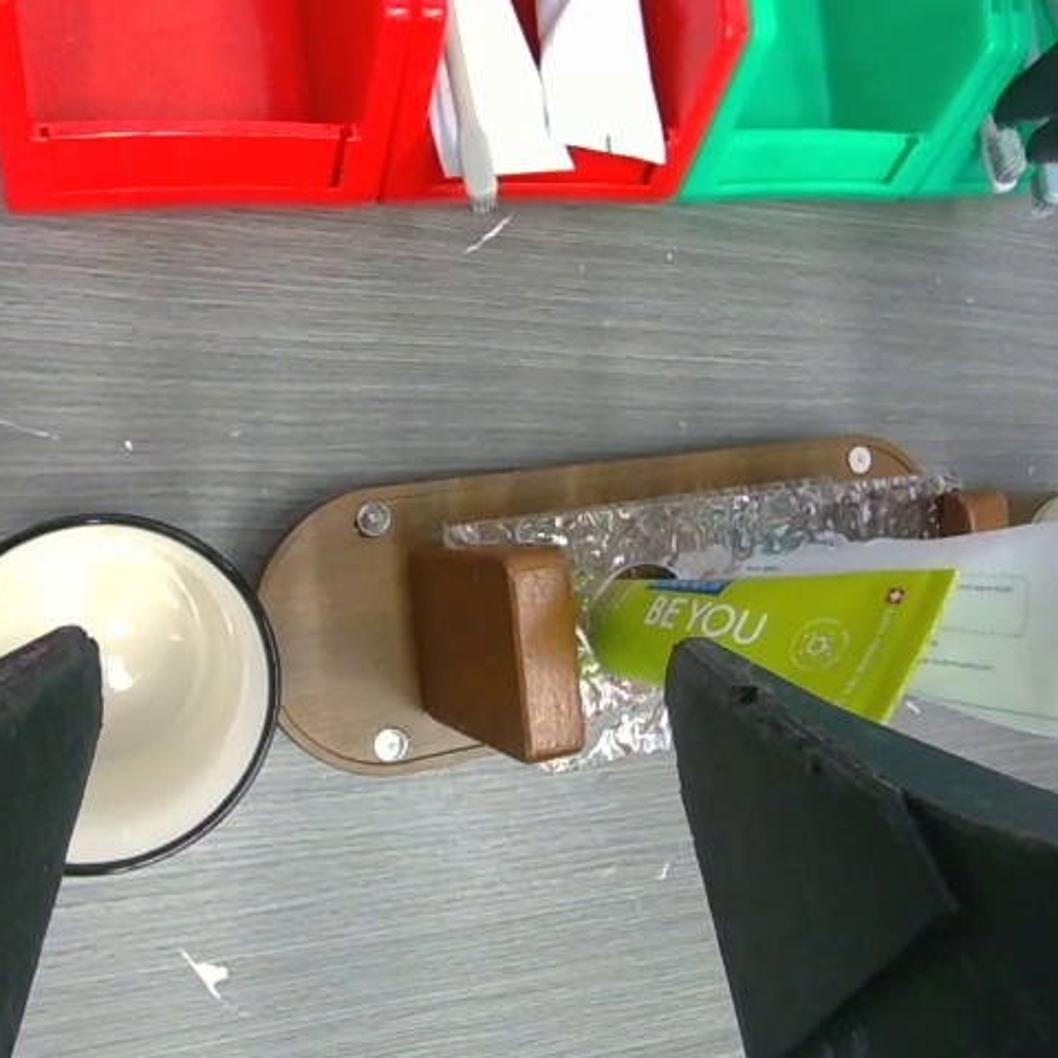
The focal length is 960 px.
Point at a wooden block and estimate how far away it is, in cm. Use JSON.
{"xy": [490, 594], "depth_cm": 27.3}
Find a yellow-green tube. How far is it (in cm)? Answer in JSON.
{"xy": [834, 629], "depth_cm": 21.7}
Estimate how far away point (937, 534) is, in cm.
32.4
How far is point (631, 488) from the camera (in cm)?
36.2
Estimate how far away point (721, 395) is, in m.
0.409
